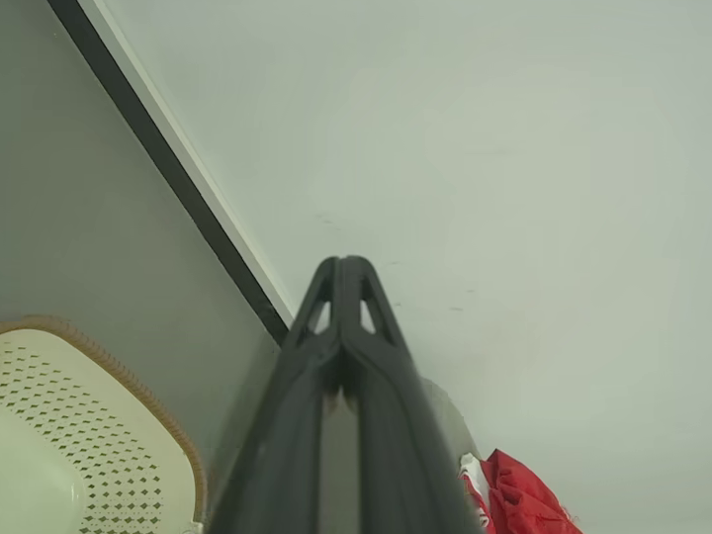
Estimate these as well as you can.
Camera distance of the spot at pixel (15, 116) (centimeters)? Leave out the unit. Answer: 52.2
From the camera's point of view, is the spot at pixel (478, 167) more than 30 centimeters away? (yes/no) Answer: yes
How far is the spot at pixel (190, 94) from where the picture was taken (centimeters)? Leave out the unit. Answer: 60.9
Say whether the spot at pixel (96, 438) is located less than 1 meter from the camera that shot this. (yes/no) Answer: yes
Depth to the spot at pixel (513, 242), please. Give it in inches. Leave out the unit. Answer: 28.0
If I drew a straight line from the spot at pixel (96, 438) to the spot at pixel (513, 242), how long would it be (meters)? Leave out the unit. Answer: 0.586
